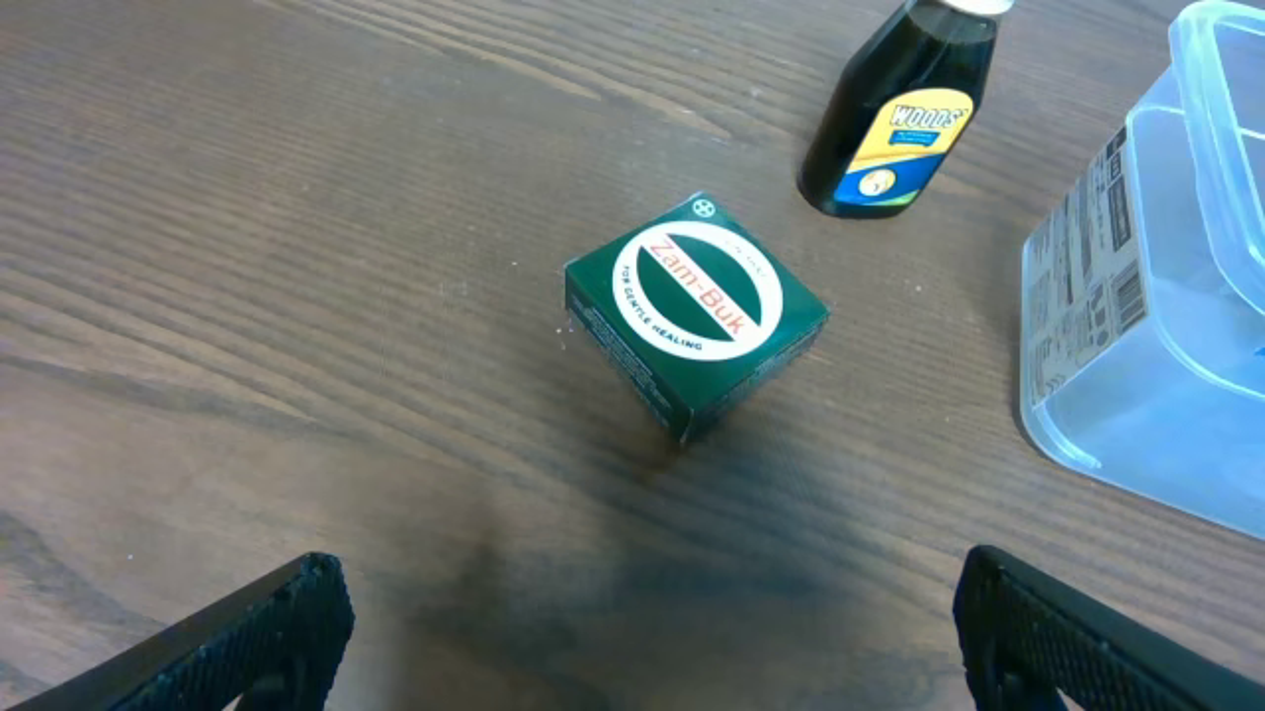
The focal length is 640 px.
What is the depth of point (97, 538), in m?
0.174
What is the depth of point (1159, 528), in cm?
21.5
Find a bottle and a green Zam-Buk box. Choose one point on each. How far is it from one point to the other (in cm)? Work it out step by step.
Bottle: pixel (906, 97), depth: about 22.1 cm
Green Zam-Buk box: pixel (700, 316), depth: about 20.4 cm
Offset in the image plane: about 10.6 cm
Depth offset = 22.1 - 20.4 = 1.7 cm
Straight-line distance = sqrt(offset in the image plane^2 + depth offset^2) = sqrt(10.6^2 + 1.7^2) = 10.7 cm
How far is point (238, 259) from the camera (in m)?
0.224
